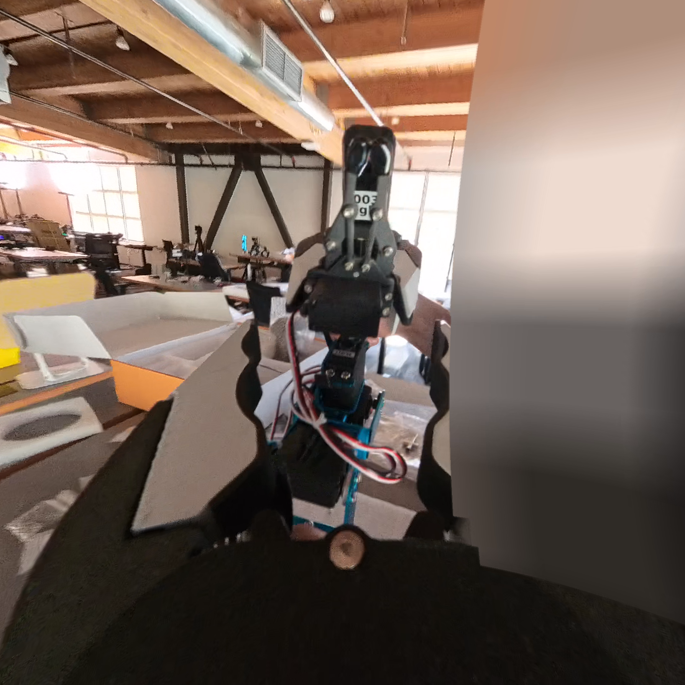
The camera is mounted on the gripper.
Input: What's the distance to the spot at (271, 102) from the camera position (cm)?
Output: 372.5 cm.
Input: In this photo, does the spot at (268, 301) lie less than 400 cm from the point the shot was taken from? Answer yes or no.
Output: Yes.
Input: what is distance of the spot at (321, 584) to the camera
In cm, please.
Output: 4.7 cm.
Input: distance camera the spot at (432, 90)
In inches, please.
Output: 154.3 in.
